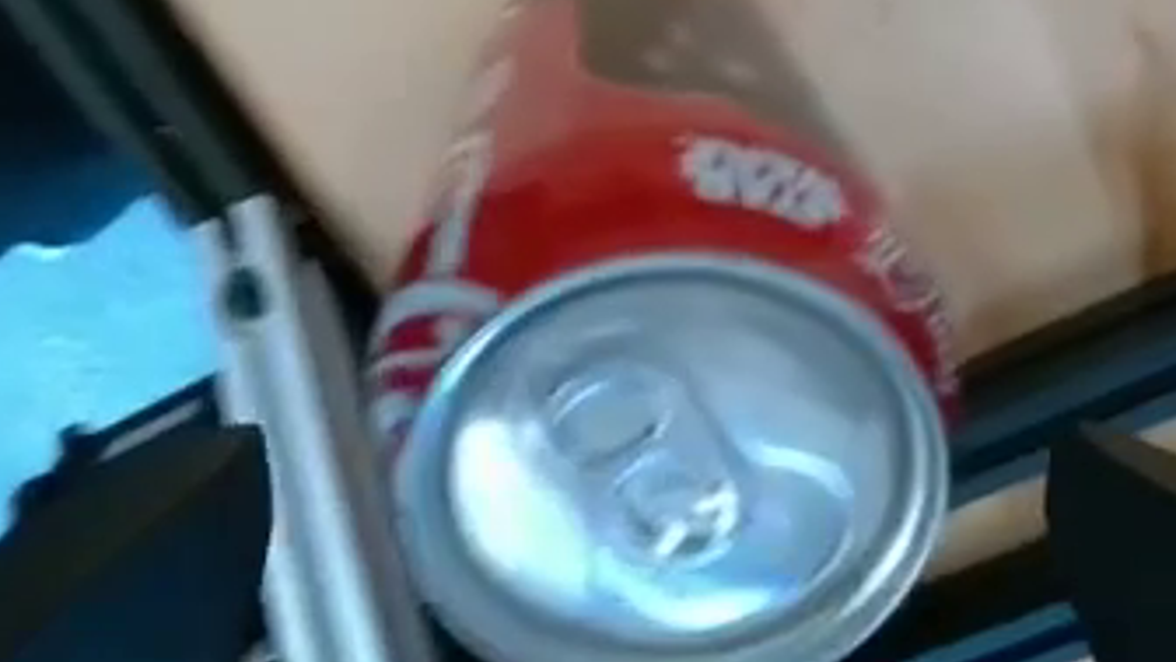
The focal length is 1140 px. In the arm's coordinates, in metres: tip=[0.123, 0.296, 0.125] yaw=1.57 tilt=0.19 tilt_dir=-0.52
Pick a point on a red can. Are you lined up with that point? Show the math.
Red can: at (659, 474)
Going straight down, the gripper lands at: (688, 461)
Gap right in the image ≈ -0.003 m
Gap up in the image ≈ -0.001 m
Image right, in the arm's axes = (cos(yaw), sin(yaw)) = (cos(1.57), sin(1.57)) = (0.001, 1.000)
Image up, in the arm's axes = (-sin(yaw), cos(yaw)) = (-1.000, 0.001)
Move = gap right × image right + gap up × image up = -0.003 × (0.001, 1.000) + (-0.001) × (-1.000, 0.001) = (0.001, -0.003) m
New position = tip + move = (0.123, 0.296) + (0.001, -0.003) = (0.124, 0.293) m
Distance to move = √(0.001² + (-0.003)²) = 0.003 m
Lined up (within 0.02 m)? 0.003 < 0.02, so yes
